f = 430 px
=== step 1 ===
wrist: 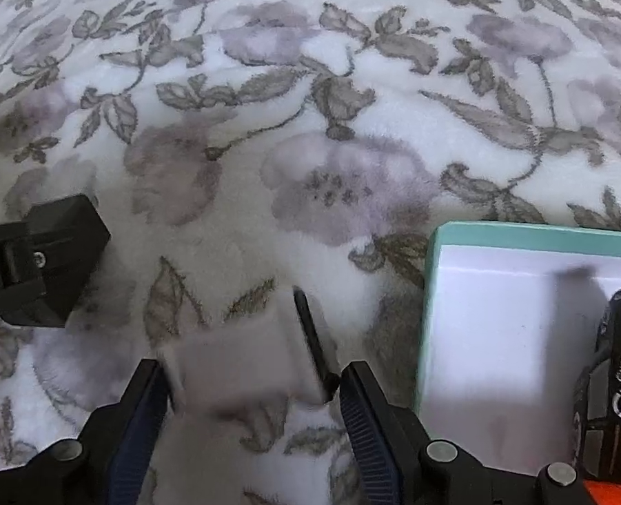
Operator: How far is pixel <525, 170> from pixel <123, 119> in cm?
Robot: Approximately 20.5 cm.
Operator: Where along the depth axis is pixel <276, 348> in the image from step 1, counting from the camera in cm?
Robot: Depth: 12.0 cm.
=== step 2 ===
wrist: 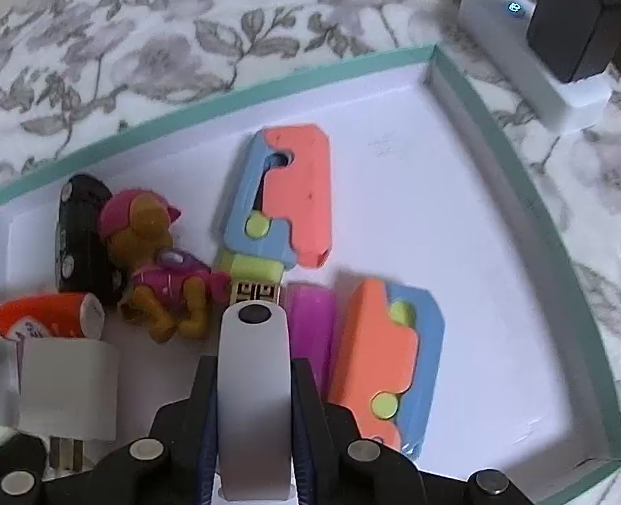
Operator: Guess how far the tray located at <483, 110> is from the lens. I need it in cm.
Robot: Maybe 19.7 cm.
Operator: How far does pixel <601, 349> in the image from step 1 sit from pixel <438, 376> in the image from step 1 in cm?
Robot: Close to 6.0 cm.
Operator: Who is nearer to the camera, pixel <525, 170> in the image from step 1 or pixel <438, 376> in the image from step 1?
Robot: It looks like pixel <438, 376> in the image from step 1 is nearer.
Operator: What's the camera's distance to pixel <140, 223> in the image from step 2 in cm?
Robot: About 17.3 cm from the camera.
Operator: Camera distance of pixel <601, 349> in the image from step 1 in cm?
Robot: Maybe 11.7 cm.
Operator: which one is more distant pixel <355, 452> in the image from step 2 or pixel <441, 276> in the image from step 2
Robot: Farther: pixel <441, 276> in the image from step 2
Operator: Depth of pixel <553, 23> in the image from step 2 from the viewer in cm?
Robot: I'd estimate 18.1 cm.
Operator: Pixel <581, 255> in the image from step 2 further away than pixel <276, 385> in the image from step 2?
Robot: Yes
